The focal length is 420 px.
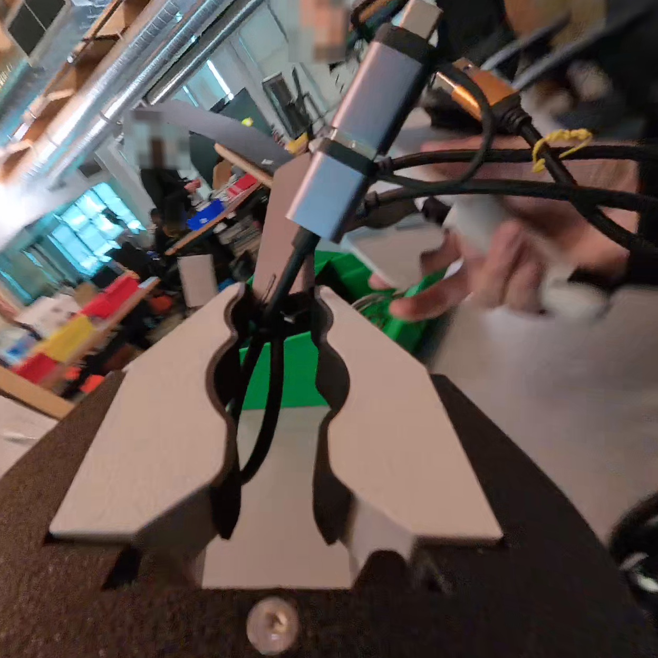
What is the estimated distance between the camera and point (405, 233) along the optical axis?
10.26 inches

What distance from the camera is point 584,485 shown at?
25.3 centimetres

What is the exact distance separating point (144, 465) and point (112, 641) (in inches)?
1.12

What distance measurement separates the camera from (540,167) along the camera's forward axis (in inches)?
7.56

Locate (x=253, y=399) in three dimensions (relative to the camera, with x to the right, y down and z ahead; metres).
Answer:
(-0.098, 0.088, 0.512)

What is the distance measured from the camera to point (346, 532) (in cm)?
7.2

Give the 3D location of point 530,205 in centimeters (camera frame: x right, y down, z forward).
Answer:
(10.2, -6.4, 23.8)

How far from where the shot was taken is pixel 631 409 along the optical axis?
0.906ft

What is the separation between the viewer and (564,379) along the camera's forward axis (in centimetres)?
32.0

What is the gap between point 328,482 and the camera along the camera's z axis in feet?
0.237

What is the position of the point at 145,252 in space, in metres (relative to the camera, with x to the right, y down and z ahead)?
(-1.907, -0.768, 4.132)

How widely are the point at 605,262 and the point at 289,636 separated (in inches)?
9.92

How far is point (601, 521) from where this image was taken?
0.235m

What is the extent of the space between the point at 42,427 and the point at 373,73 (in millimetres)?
484

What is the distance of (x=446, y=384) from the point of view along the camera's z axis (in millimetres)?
97

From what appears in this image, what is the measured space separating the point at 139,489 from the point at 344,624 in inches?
1.47
